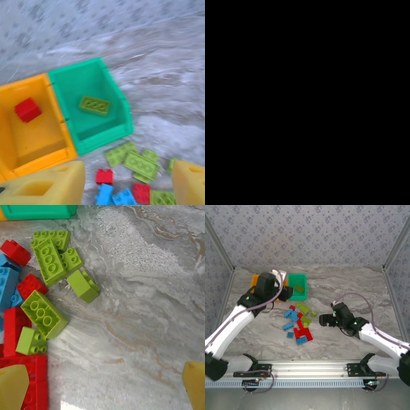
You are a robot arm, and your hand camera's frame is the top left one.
Give the straight-line distance between the lime brick seen at 94,105 and the tool tip. [mm] Number only.

334

How far to go forward till I'm level with the orange-yellow bin seen at 22,146? [mm] Number only.

221

Approach-axis distance from fingertips to the red brick seen at 27,109, please. [mm] Number only.

263

how far in front of the tool tip is the green bin seen at 114,130, along the approach
[mm] Number only.

230

